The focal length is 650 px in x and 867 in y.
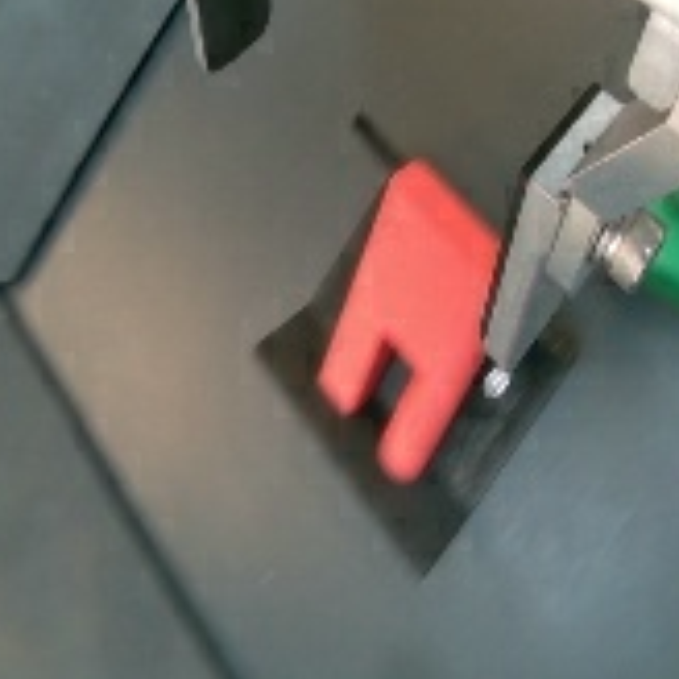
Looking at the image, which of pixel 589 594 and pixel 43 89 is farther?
pixel 43 89

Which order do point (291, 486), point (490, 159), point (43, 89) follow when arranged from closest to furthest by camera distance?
point (490, 159), point (291, 486), point (43, 89)

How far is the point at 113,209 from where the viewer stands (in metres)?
0.41

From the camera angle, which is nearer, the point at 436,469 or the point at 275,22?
the point at 436,469

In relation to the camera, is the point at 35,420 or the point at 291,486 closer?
the point at 291,486

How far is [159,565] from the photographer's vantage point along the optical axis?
39.0 centimetres

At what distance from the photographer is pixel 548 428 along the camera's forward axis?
12.70 inches

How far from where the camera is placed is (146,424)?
39.9 centimetres

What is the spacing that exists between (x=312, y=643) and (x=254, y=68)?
0.25 metres

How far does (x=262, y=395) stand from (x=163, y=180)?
12.4cm

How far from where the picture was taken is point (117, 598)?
37.0 centimetres

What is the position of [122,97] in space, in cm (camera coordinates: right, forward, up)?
(-14.4, 41.8, 12.1)

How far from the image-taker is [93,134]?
414 mm

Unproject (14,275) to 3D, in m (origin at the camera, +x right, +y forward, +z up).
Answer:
(-0.222, 0.433, 0.033)

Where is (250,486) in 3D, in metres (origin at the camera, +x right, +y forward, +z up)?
(-0.051, 0.374, -0.063)

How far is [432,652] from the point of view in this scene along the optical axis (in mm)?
336

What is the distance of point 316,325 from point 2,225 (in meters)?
0.23

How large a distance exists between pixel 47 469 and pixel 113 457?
39 millimetres

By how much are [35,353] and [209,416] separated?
136mm

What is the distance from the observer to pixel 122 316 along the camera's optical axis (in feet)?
1.34

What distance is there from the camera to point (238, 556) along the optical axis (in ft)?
1.23

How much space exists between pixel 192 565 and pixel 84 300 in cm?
14.8

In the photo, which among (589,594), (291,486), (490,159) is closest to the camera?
(589,594)
